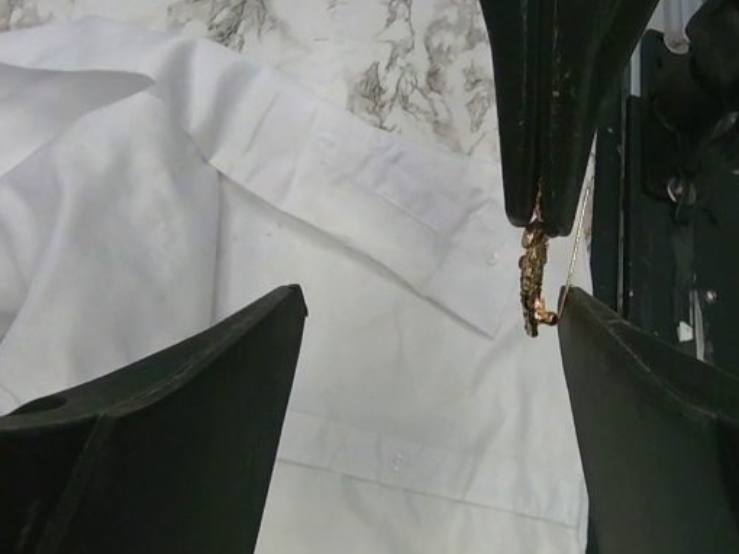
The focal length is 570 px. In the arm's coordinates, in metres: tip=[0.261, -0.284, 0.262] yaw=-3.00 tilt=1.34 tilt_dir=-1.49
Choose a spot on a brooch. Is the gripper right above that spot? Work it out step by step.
Brooch: pixel (535, 284)
Spot straight below the gripper: (339, 420)
Offset right in the picture ≈ 0.018 m
Offset up in the picture ≈ -0.005 m, after correcting for the viewing angle (in raw pixels, the point is above the landing spot)
Picture right, in the arm's axes = (cos(yaw), sin(yaw)) = (cos(-3.00), sin(-3.00)) = (-0.990, -0.141)
Picture up, in the arm's axes = (-sin(yaw), cos(yaw)) = (0.141, -0.990)
Move = offset right × picture right + offset up × picture up = 0.018 × (-0.990, -0.141) + (-0.005) × (0.141, -0.990) = (-0.019, 0.002) m
Goal = tip + move = (0.261, -0.284) + (-0.019, 0.002) = (0.242, -0.282) m
Length of the move = √((-0.019)² + 0.002²) = 0.019 m
Lined up (within 0.02 m)? 0.019 < 0.02, so yes
